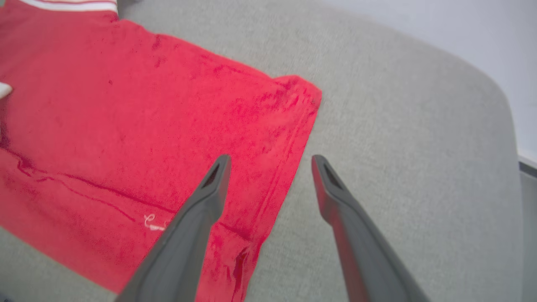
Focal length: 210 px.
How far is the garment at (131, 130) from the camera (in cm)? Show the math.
Actual span ≈ 26.3 cm
Edge pixels: (75, 271), (169, 36)
Span in the image = sqrt((169 - 75)^2 + (271 - 36)^2) = 253 px
Distance from the camera = focal length * actual span / span in the image = 210 * 26.3 / 253 = 21.8 cm
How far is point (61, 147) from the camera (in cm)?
20.0
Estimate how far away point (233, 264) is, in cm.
16.9
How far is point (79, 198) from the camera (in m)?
0.185
